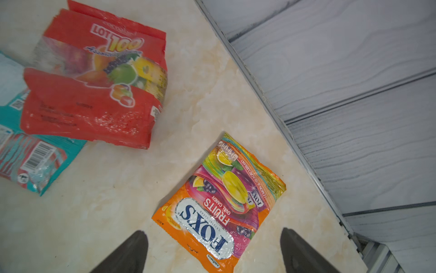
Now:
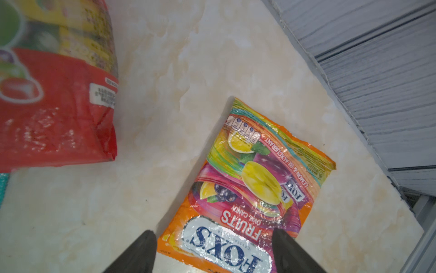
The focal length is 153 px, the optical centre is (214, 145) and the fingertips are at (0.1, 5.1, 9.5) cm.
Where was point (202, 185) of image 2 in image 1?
[196, 178]
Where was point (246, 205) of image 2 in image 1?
[222, 198]
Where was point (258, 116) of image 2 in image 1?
[238, 145]
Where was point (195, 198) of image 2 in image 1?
[190, 185]
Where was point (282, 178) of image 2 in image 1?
[249, 188]
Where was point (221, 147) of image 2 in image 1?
[212, 158]
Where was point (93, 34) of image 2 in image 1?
[160, 85]
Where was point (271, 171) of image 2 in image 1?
[242, 181]
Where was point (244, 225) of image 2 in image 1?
[218, 212]
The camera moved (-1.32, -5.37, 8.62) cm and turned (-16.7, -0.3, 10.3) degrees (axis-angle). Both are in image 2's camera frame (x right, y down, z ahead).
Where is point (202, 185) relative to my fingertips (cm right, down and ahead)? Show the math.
Match in image 1: (196, 178)
Lens distortion: small
With the camera's turn undone = (196, 178) rotated by (16.7, 0.3, -10.3) degrees = (199, 136)
Disparity in y = 136 - 185 = -49 px
Pixels from centre = 136 - 145 = -9 px
Depth = (focal length * move down - pixels from centre * move ahead) / disparity = (153 * (-5.37) - (-9) * 8.62) / (-49) = (-821.61 - (-77.58)) / (-49) = -744.03 / (-49) = 15.2 cm
Right of the camera ≈ -1.2 cm
Down from the camera ≈ 3.7 cm
From the fingertips = (right, down, depth) - fingertips = (-1.2, 3.7, 15.2) - (0.1, 5.1, 9.5) = (-1.3, -1.4, 5.7) cm
Between the fingers? no
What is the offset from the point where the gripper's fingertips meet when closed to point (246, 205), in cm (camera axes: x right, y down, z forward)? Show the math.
Match in image 1: (222, 198)
Lens distortion: small
With the camera's turn undone = (222, 198) rotated by (16.7, 0.3, -10.3) degrees = (227, 149)
Disparity in y = 149 - 205 = -56 px
Pixels from centre = 149 - 145 = 4 px
Depth = (focal length * move down - pixels from centre * move ahead) / disparity = (153 * (-5.37) - 4 * 8.62) / (-56) = (-821.61 - 34.48) / (-56) = -856.09 / (-56) = 15.3 cm
Right of the camera ≈ 3.2 cm
Down from the camera ≈ 5.6 cm
From the fingertips = (right, down, depth) - fingertips = (3.2, 5.6, 15.3) - (0.1, 5.1, 9.5) = (3.1, 0.5, 5.8) cm
Between the fingers? no
